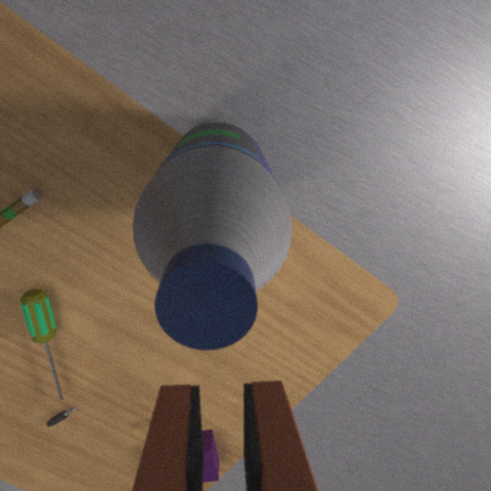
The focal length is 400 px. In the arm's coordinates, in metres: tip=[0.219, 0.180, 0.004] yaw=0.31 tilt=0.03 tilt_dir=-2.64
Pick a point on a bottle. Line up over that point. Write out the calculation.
Bottle: pixel (216, 213)
Going straight down, the gripper lands at: (223, 316)
Error right in the image ≈ -0.002 m
Error up in the image ≈ 0.022 m
Image right, in the arm's axes = (cos(yaw), sin(yaw)) = (cos(0.31), sin(0.31)) = (0.952, 0.305)
Image up, in the arm's axes = (-sin(yaw), cos(yaw)) = (-0.305, 0.952)
Move = error right * image right + error up * image up = -0.002 * (0.952, 0.305) + 0.022 * (-0.305, 0.952) = (-0.009, 0.020) m
New position = tip + move = (0.219, 0.180) + (-0.009, 0.020) = (0.210, 0.200) m
Length of the move = sqrt((-0.009)^2 + 0.020^2) = 0.022 m
Lined up before moving (within 0.02 m)? 0.022 >= 0.02, so no
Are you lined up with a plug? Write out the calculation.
Plug: pixel (59, 416)
Going straight down, the gripper lands at: (223, 316)
Error right in the image ≈ -0.161 m
Error up in the image ≈ -0.229 m
Image right, in the arm's axes = (cos(yaw), sin(yaw)) = (cos(0.31), sin(0.31)) = (0.952, 0.305)
Image up, in the arm's axes = (-sin(yaw), cos(yaw)) = (-0.305, 0.952)
Move = error right * image right + error up * image up = -0.161 * (0.952, 0.305) + (-0.229) * (-0.305, 0.952) = (-0.083, -0.267) m
New position = tip + move = (0.219, 0.180) + (-0.083, -0.267) = (0.136, -0.087) m
Length of the move = sqrt((-0.083)^2 + (-0.267)^2) = 0.280 m
Lined up (within 0.02 m)? 0.280 >= 0.02, so no
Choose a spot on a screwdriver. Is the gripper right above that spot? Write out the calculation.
Screwdriver: pixel (40, 323)
Going straight down, the gripper lands at: (223, 316)
Error right in the image ≈ -0.152 m
Error up in the image ≈ -0.116 m
Image right, in the arm's axes = (cos(yaw), sin(yaw)) = (cos(0.31), sin(0.31)) = (0.952, 0.305)
Image up, in the arm's axes = (-sin(yaw), cos(yaw)) = (-0.305, 0.952)
Move = error right * image right + error up * image up = -0.152 * (0.952, 0.305) + (-0.116) * (-0.305, 0.952) = (-0.109, -0.157) m
New position = tip + move = (0.219, 0.180) + (-0.109, -0.157) = (0.110, 0.023) m
Length of the move = sqrt((-0.109)^2 + (-0.157)^2) = 0.191 m
Lined up (within 0.02 m)? 0.191 >= 0.02, so no
